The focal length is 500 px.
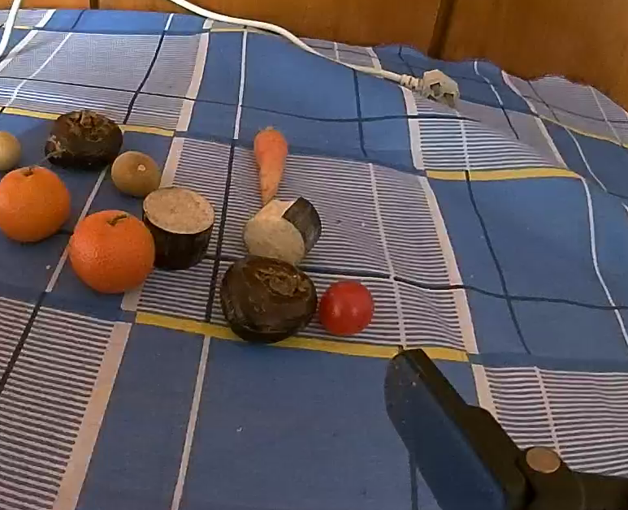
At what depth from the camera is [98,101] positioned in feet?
1.085

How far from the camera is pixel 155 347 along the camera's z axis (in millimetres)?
207

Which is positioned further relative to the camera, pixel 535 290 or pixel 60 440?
pixel 535 290

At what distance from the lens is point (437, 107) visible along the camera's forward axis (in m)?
0.371

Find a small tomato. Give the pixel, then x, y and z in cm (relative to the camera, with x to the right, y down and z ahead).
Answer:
[346, 307], at (1.5, 2.4, 22.7)

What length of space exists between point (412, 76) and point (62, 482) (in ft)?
1.475

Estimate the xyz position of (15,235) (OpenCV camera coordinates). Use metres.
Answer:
(-0.146, -0.007, 0.216)

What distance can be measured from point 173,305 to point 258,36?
287 mm

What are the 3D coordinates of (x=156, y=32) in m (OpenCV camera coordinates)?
(-0.140, -0.208, 0.416)

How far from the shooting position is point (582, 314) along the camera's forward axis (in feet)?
0.943

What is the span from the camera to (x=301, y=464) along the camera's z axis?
186mm

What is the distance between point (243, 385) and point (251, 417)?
15mm

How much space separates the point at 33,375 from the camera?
0.179 meters

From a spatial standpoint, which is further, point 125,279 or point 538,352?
point 538,352

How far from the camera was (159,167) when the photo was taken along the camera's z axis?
297 mm

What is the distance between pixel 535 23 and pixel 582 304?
0.375m

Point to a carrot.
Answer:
(269, 154)

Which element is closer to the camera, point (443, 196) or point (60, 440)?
point (60, 440)

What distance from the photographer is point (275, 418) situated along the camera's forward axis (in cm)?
19.8
